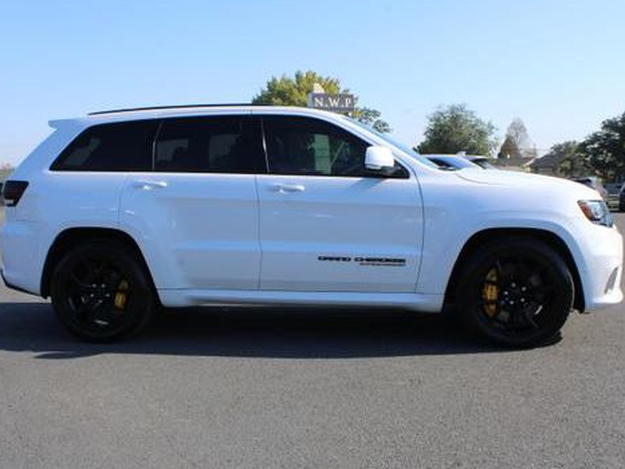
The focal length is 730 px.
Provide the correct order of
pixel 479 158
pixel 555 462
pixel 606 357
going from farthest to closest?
pixel 479 158 > pixel 606 357 > pixel 555 462

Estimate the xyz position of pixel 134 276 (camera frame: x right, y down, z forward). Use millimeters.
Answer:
(-1409, 334, 5773)

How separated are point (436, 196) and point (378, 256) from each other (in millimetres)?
631

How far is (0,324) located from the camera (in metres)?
6.81

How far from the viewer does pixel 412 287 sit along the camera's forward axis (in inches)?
219

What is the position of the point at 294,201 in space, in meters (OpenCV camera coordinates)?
(-0.14, -0.25, 5.60)

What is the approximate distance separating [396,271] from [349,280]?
0.36 metres

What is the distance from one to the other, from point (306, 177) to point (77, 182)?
1.87m

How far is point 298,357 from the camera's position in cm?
549

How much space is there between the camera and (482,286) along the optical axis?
18.3ft

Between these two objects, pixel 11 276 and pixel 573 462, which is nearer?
pixel 573 462

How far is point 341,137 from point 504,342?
2017 mm

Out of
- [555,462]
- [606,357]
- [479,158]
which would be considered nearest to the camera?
[555,462]

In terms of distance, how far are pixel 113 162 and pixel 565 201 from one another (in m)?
3.58

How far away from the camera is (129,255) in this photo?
19.1 ft

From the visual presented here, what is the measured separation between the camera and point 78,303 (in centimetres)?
588

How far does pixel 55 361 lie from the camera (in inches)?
214

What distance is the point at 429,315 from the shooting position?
6928 mm

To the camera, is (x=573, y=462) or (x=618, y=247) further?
(x=618, y=247)

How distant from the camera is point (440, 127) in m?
78.5

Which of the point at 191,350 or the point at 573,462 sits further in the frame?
the point at 191,350

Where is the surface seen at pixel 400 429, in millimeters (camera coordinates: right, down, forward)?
(480, 1066, 4014)

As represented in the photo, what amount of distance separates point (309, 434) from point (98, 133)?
3340 mm
